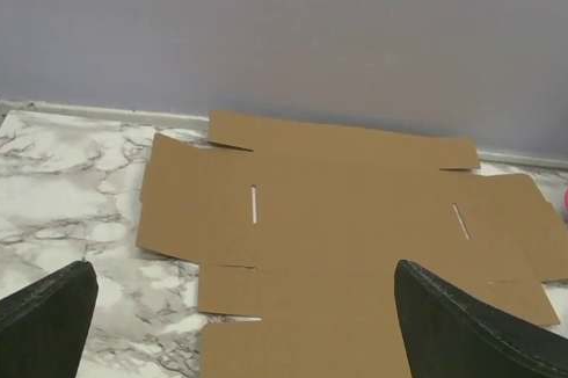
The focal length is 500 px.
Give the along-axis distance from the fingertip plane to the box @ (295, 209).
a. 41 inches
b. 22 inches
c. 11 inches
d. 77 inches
c
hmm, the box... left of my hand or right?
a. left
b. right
b
